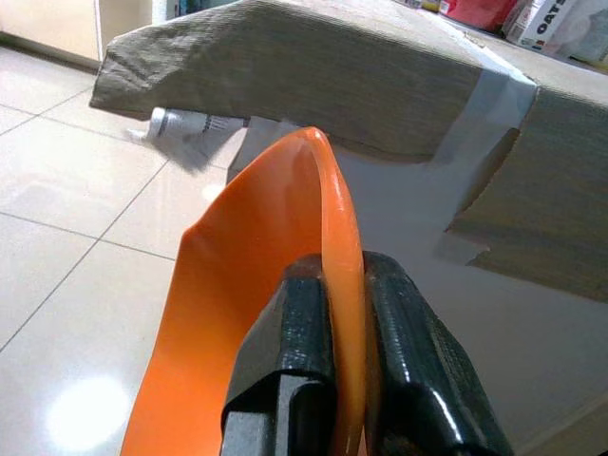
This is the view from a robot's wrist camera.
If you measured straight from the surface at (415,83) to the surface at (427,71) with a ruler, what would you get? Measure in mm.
12
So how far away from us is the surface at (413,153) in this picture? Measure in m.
0.342
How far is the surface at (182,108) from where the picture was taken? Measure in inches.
12.1
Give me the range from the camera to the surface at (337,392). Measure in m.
0.061
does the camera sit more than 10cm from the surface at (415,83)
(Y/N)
Y.
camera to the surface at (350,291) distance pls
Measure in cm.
7.1
